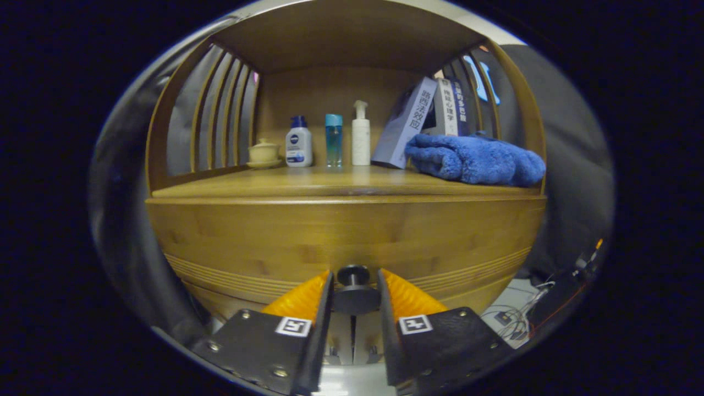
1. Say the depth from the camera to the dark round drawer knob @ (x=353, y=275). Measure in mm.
Approximately 127 mm.
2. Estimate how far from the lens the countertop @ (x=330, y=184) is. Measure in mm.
Approximately 130 mm.
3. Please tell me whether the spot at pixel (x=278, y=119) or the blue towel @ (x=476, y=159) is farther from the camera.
The spot at pixel (x=278, y=119).
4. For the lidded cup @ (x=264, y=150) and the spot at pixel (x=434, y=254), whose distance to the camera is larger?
The lidded cup @ (x=264, y=150).
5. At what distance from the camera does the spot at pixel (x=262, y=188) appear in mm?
Approximately 122 mm.
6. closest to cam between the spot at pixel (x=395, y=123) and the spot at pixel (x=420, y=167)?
The spot at pixel (x=420, y=167).
